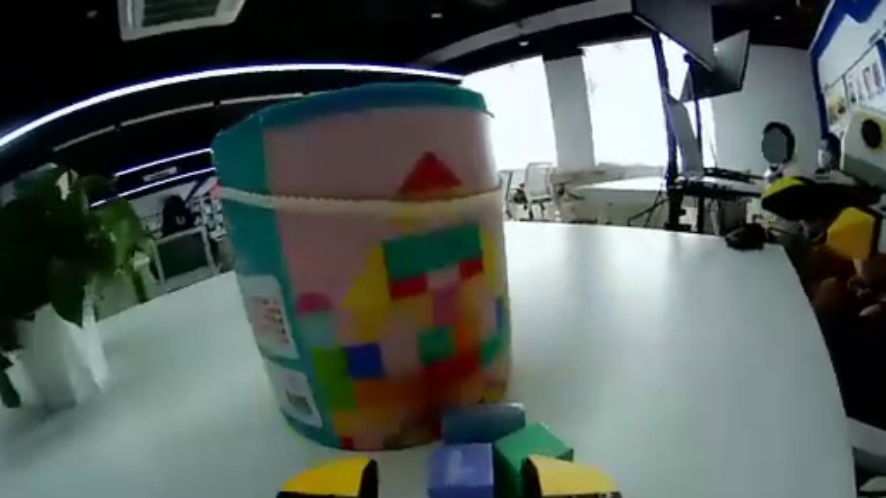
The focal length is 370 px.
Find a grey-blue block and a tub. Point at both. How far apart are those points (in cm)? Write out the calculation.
Grey-blue block: pixel (482, 422), depth: about 18.5 cm
Tub: pixel (363, 263), depth: about 17.0 cm
Gap in the image plane: about 10.1 cm
Depth gap = 18.5 - 17.0 = 1.5 cm
Straight-line distance = sqrt(gap in the image plane^2 + depth gap^2) = sqrt(10.1^2 + 1.5^2) = 10.2 cm
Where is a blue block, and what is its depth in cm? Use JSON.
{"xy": [461, 485], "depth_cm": 14.3}
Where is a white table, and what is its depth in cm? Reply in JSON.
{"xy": [693, 350], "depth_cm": 25.5}
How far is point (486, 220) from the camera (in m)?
0.196
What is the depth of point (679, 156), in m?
0.771
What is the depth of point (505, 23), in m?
3.379
